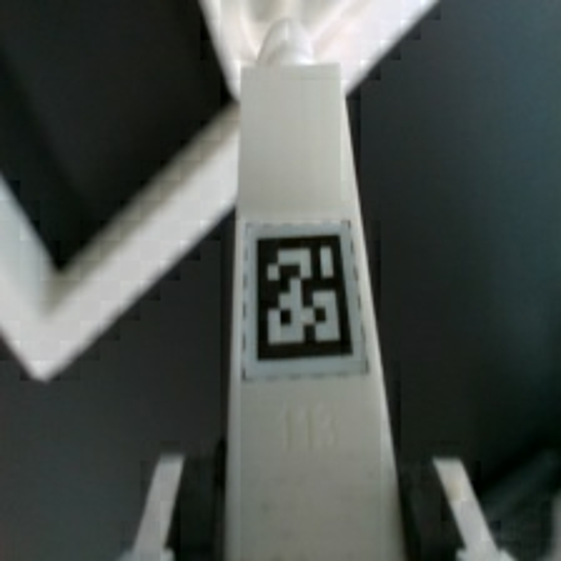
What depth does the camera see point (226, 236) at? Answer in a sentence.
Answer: The camera sees point (226, 236) at a depth of 27cm.
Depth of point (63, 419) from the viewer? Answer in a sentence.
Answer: In this image, the depth of point (63, 419) is roughly 29cm.
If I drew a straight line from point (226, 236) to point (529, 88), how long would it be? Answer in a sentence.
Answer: Between point (226, 236) and point (529, 88), the distance is 22cm.
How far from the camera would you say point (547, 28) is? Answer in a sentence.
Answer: From the viewpoint of this photo, point (547, 28) is 26cm away.
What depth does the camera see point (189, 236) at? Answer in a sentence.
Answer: From the viewpoint of this photo, point (189, 236) is 24cm away.
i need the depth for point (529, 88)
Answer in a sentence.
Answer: Point (529, 88) has a depth from the camera of 27cm.
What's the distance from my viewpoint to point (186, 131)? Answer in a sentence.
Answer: Seen from the camera, point (186, 131) lies at a depth of 24cm.
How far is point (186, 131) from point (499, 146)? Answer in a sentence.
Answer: Point (186, 131) and point (499, 146) sit about 22cm from each other.
